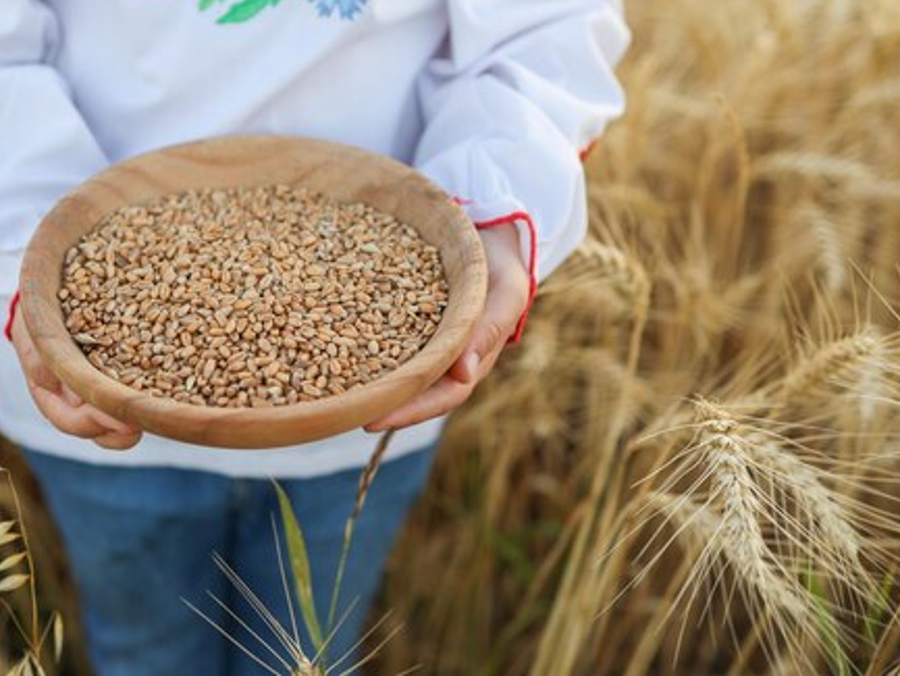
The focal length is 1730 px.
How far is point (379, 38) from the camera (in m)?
0.902
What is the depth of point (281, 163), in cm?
88.2
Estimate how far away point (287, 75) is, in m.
0.876
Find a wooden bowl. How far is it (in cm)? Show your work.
Position in the image: (250, 173)
Endpoints: (21, 294), (483, 265)
Size in the image = sqrt((483 - 21)^2 + (294 - 265)^2) = 463 px
Actual size ≈ 22.0 cm
Depth = focal length * actual size / size in the image = 1730 * 22.0 / 463 = 82.2 cm
